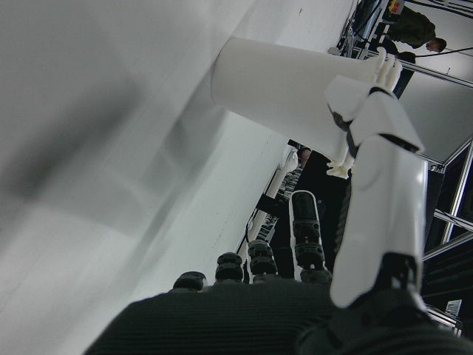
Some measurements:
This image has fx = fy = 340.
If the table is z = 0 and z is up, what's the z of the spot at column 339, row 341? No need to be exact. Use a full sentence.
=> The spot at column 339, row 341 is 5 in above the table.
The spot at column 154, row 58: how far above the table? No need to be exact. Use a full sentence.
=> Measured up from the table, the spot at column 154, row 58 is at 0 in.
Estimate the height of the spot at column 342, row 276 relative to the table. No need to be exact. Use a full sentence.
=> Measured up from the table, the spot at column 342, row 276 is at 5 in.
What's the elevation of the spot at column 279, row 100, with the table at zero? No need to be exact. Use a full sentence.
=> Relative to the table, the height of the spot at column 279, row 100 is 2 in.
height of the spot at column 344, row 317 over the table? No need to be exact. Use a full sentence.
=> The spot at column 344, row 317 is 5 in above the table.
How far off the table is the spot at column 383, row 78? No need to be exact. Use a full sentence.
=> The spot at column 383, row 78 is 4 in above the table.
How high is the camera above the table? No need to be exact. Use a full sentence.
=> The camera is 4 in above the table.
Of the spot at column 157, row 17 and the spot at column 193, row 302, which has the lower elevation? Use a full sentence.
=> The one that's lower is the spot at column 157, row 17.
